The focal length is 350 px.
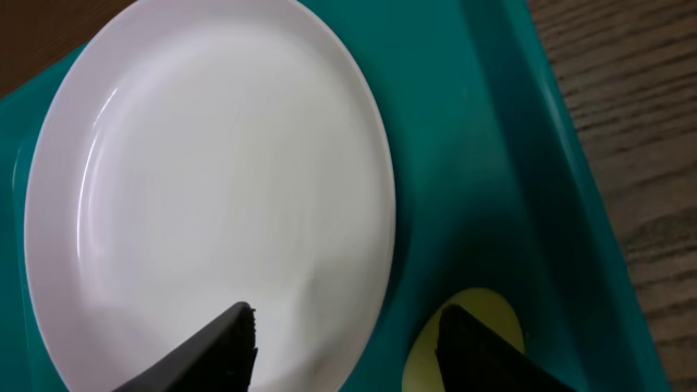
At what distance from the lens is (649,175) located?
0.102 m

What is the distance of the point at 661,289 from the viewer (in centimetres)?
10.0

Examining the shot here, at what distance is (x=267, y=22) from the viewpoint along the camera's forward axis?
0.466 feet

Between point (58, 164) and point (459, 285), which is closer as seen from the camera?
point (459, 285)

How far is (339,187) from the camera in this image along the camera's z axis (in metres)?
0.127

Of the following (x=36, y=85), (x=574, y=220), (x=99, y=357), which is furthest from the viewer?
(x=36, y=85)

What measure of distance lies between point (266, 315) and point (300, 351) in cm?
1.9

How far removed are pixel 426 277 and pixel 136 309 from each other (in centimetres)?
13.3

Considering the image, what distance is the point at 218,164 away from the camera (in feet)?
0.502

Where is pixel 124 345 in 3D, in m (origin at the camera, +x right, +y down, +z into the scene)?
(-0.100, 0.069, 0.159)

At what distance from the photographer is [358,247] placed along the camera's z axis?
12.3 cm

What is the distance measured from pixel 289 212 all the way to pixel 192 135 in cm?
6.5

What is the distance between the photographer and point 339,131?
128 millimetres

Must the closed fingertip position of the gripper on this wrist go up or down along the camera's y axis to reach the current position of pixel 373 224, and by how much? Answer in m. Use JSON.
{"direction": "up", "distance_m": 0.024}

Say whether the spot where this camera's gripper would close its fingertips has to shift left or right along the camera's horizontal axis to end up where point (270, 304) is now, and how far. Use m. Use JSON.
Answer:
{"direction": "left", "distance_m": 0.028}

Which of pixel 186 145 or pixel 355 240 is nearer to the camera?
pixel 355 240

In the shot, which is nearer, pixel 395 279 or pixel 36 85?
pixel 395 279

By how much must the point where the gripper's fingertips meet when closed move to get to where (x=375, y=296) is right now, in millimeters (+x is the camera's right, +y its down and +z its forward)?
(10, -1, 22)

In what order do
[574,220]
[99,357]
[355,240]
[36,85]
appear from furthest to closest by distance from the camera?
[36,85], [99,357], [355,240], [574,220]

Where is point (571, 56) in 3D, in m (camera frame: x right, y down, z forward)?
(0.072, -0.044, 0.112)

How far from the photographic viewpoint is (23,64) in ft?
0.744

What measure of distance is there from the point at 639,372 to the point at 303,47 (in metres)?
0.143

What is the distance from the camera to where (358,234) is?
12.3 cm

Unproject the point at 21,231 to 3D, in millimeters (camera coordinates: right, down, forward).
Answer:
(-195, 22, 210)

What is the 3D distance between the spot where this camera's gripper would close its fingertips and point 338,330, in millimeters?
33

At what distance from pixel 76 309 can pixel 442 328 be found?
17.2 centimetres

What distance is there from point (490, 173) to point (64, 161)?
0.657 ft
